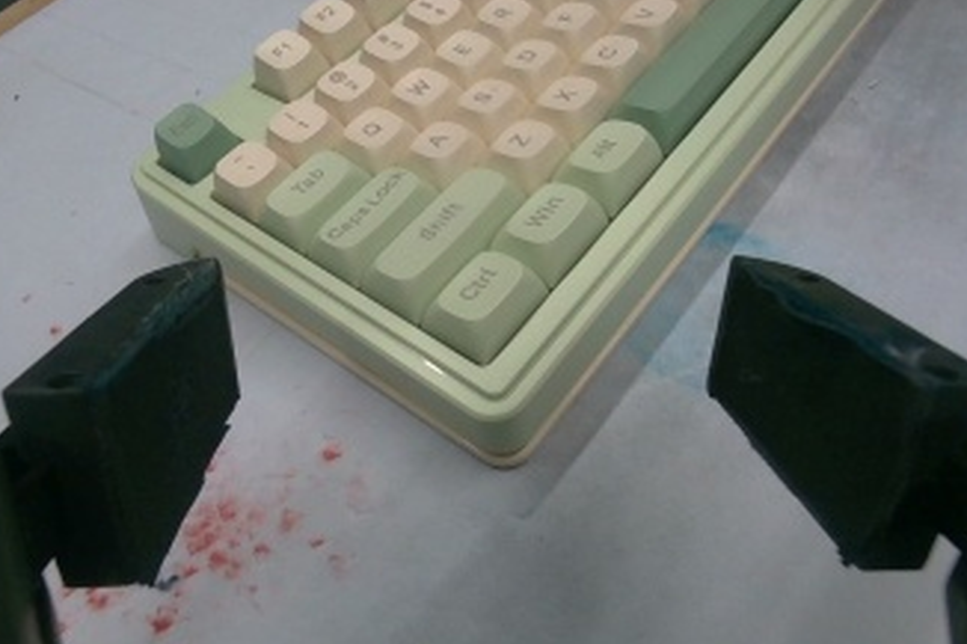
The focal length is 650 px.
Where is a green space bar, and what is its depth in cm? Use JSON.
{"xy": [683, 81], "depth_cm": 15.5}
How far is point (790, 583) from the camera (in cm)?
11.5
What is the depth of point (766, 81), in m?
0.162
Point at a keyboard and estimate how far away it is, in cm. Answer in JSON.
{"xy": [461, 167], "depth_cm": 15.8}
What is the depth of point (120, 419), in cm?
7.2
